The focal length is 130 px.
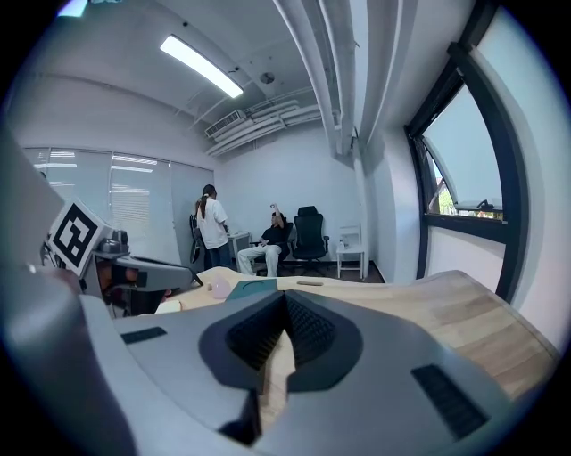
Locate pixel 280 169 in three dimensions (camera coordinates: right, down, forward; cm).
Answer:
(-10.5, -114.1, 268.4)

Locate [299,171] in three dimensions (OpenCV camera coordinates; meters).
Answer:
(0.270, -1.048, 2.549)

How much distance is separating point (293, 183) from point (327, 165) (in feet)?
2.41

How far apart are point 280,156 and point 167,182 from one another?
2.35 meters

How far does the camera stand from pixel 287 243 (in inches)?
97.68

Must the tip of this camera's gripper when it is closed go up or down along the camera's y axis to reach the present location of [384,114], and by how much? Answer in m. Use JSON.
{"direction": "up", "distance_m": 1.049}

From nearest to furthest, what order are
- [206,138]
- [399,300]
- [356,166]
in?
[399,300] → [356,166] → [206,138]

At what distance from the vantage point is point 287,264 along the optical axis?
274.3 centimetres

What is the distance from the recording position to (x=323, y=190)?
95.12 inches

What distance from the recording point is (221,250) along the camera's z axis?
1819 mm

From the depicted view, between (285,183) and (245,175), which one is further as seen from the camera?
(245,175)

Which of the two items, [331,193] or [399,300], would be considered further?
[331,193]

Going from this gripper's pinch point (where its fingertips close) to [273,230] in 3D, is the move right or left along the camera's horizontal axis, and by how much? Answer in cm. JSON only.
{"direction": "left", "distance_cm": 21.7}

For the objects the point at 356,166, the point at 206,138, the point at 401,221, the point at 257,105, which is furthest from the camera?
the point at 206,138

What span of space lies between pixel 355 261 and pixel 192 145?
14.089 feet

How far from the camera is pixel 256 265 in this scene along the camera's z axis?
8.984ft

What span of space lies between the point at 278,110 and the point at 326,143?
1096mm

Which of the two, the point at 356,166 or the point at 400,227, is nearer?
the point at 400,227

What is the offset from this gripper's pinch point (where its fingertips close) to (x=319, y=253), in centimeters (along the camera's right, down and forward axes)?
(53.3, 39.4, 190.7)

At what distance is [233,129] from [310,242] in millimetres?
2724

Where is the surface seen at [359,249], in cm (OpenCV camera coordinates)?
(111.2, 38.6, 187.6)

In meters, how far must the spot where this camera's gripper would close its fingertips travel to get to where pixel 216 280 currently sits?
0.54

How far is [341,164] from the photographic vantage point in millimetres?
2250

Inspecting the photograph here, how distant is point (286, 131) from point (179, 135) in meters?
2.36

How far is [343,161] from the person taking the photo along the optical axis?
2233 millimetres

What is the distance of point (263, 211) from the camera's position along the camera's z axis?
289.2 cm

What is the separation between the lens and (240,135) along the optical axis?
7.901 feet
